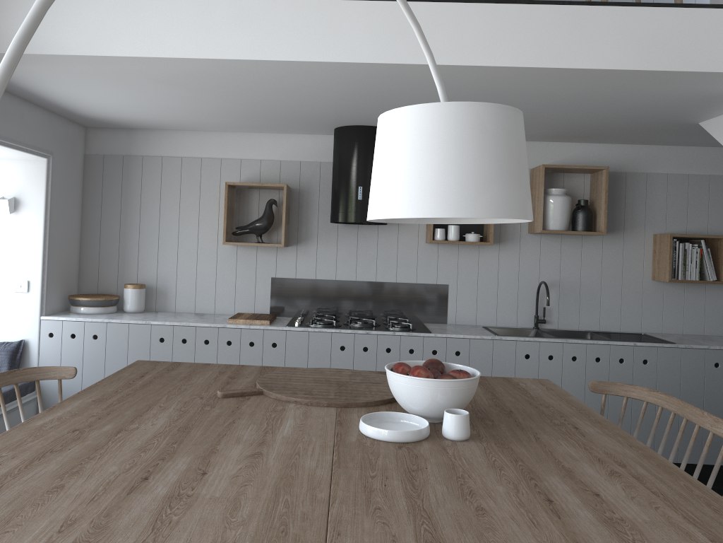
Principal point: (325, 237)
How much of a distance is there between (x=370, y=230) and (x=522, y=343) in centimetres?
136

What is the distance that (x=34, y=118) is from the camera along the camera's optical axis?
4.07m

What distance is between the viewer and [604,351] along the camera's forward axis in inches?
161

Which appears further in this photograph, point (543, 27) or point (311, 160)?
point (311, 160)

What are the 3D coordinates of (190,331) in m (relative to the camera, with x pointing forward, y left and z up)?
(4.21, 0.91, -0.63)

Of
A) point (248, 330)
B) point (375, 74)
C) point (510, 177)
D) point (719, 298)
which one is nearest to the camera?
point (510, 177)

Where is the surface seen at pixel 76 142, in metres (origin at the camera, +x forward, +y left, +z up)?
(4.69, 1.87, 0.72)

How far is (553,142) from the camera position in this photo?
470 cm

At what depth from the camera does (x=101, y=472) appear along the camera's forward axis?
1492 millimetres

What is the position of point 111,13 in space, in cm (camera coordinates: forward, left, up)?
(290, 100, 105)

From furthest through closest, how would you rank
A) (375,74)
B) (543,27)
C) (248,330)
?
(248,330)
(375,74)
(543,27)

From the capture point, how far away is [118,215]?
15.8ft

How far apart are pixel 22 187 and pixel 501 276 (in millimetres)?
3487

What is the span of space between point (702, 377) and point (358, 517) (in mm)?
3677

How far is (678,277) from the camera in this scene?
14.5 feet

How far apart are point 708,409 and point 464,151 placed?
3590 millimetres

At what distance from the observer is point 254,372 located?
2.71m

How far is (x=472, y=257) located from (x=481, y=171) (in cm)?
327

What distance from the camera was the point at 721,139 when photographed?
142 inches

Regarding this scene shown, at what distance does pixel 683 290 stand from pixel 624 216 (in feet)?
2.29

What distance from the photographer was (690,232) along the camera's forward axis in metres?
4.64

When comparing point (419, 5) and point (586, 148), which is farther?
point (586, 148)

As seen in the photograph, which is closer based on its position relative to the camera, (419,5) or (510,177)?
(510,177)
